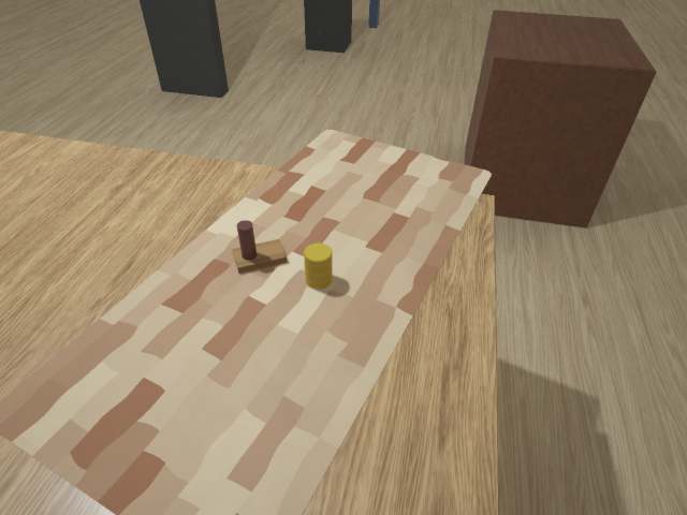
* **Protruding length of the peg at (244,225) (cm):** 4.9 cm
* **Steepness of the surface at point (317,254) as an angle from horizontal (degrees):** 1°
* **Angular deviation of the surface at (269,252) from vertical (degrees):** 90°
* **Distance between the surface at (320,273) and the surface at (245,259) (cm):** 10.6 cm
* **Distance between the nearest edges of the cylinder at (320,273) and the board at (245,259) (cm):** 3.6 cm
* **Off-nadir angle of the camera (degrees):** 48°
